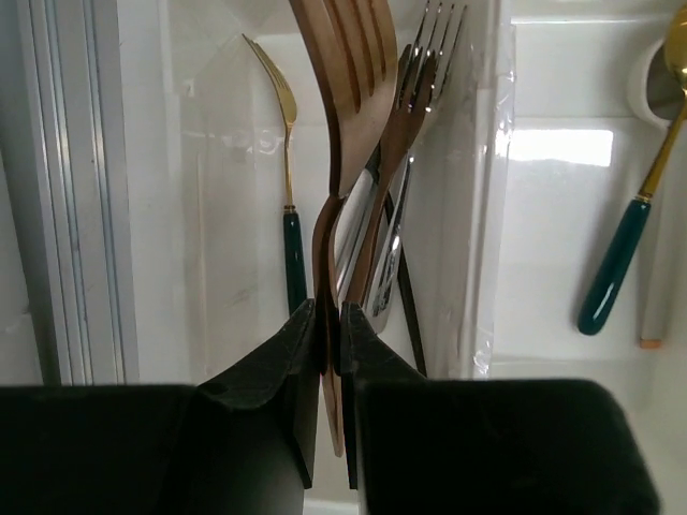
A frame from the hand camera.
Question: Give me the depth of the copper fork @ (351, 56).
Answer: 9.5cm.

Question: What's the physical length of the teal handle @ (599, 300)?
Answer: 8.3cm.

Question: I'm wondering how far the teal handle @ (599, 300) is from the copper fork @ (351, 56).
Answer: 22.3cm.

